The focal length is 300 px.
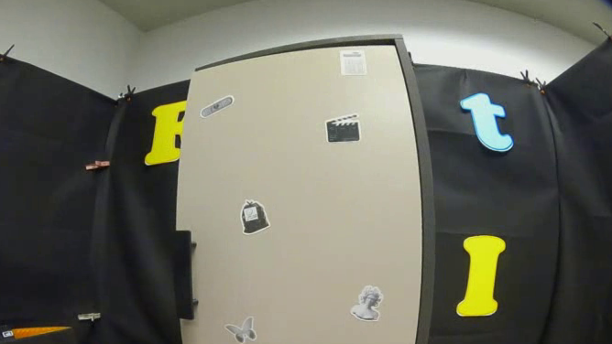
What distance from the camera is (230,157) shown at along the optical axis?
0.448 metres

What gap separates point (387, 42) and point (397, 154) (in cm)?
23.0

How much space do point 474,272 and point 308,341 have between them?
2.300 ft

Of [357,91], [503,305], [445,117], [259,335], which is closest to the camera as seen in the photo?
[259,335]

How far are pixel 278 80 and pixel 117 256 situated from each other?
1.029m

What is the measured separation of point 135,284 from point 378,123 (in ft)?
3.388

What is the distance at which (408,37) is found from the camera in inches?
46.36

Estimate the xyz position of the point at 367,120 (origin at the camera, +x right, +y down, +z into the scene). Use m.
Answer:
(0.084, -0.083, 0.395)

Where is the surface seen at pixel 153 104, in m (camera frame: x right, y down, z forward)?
(-0.686, -0.394, 1.212)

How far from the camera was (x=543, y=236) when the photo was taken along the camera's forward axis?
74.5 centimetres

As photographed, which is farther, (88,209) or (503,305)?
(88,209)

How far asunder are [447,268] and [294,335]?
2.149 ft

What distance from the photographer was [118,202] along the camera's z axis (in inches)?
40.06

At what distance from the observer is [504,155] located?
34.05 inches

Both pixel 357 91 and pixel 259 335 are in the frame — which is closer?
pixel 259 335

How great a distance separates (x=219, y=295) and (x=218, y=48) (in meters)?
1.510

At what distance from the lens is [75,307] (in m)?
0.710

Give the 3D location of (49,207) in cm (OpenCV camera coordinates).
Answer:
(-94.0, 7.2, 77.4)

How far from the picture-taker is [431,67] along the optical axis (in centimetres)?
102.3

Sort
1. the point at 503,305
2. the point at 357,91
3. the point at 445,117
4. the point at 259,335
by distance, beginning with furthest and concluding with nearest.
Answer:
the point at 445,117 > the point at 503,305 > the point at 357,91 > the point at 259,335

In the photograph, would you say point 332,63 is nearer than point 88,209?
Yes

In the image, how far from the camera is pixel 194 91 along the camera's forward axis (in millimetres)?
525

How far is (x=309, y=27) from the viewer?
1.408 metres
